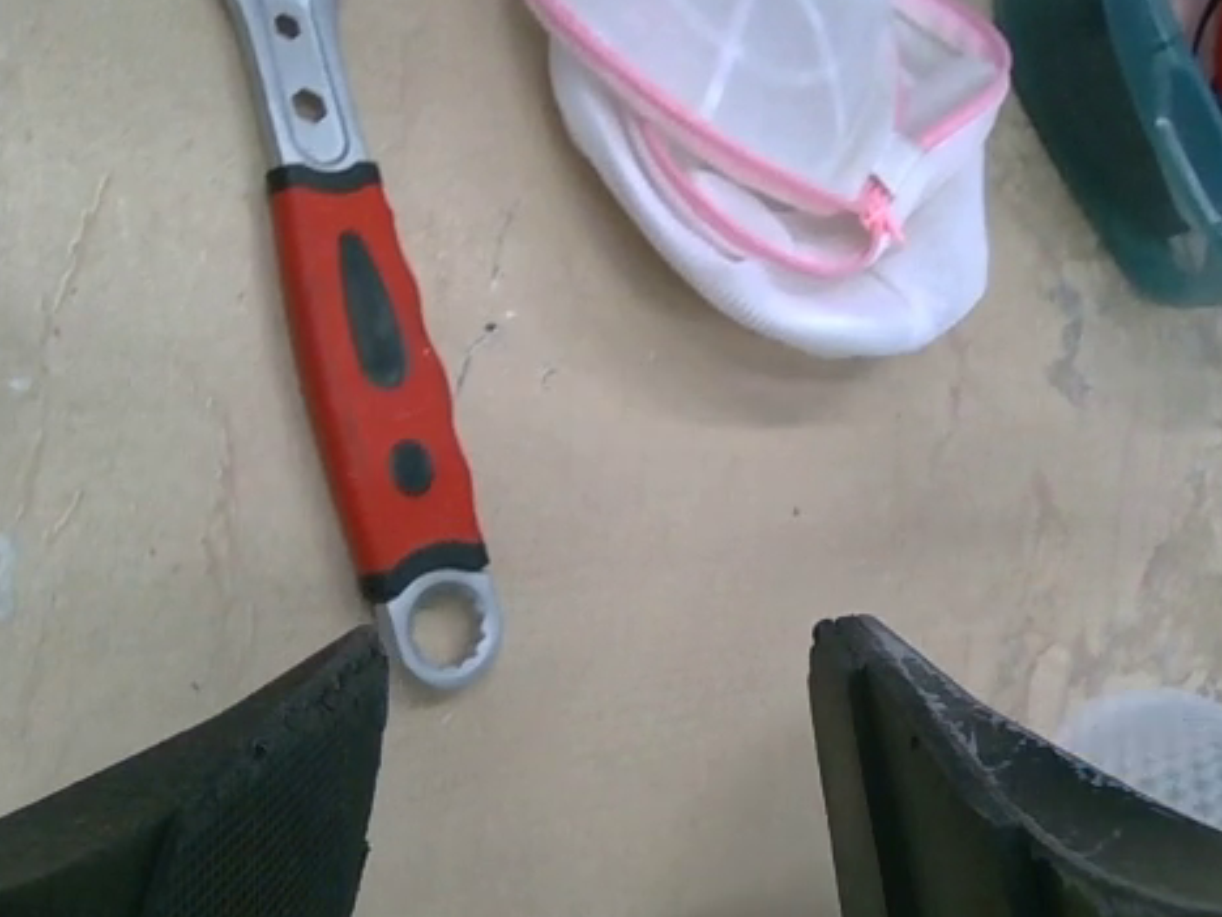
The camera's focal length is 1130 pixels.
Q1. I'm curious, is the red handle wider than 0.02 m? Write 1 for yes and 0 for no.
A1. 1

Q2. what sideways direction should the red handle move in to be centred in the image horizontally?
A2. right

